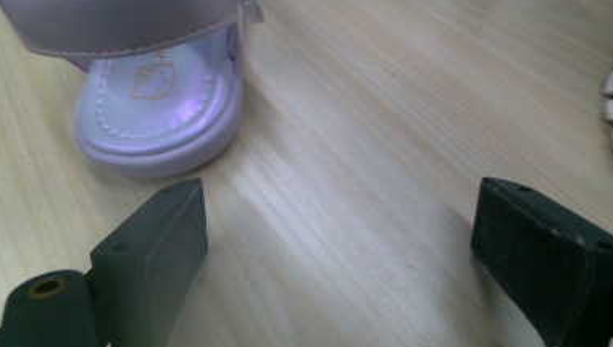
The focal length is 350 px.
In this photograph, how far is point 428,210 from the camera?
0.108 meters

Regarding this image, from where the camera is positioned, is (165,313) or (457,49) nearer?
(165,313)

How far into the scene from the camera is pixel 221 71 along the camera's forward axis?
0.383 ft

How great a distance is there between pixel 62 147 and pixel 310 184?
0.087 meters

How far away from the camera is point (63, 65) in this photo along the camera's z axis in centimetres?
14.0

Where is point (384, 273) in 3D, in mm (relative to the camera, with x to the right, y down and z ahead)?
(22, 28, 98)

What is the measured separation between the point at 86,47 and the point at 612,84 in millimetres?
169

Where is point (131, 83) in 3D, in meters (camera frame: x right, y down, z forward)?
(-0.057, -0.030, 0.114)

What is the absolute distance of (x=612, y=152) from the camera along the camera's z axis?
117 mm

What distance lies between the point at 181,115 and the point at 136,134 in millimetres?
14

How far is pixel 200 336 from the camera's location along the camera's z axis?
0.298 feet

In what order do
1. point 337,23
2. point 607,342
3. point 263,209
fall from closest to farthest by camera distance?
point 607,342, point 263,209, point 337,23

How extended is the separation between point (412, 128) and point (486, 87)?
36 mm

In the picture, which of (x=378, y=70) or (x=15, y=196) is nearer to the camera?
(x=15, y=196)

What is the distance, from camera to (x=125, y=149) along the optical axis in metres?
0.102

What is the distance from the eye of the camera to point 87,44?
0.079 meters

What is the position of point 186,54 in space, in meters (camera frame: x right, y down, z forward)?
(-0.041, -0.041, 0.120)

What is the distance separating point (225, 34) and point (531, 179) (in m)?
0.114

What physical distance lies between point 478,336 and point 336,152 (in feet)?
0.219

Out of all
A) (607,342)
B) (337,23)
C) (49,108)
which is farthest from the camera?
(337,23)

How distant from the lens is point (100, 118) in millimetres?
108

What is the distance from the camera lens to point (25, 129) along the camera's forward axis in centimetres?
12.4
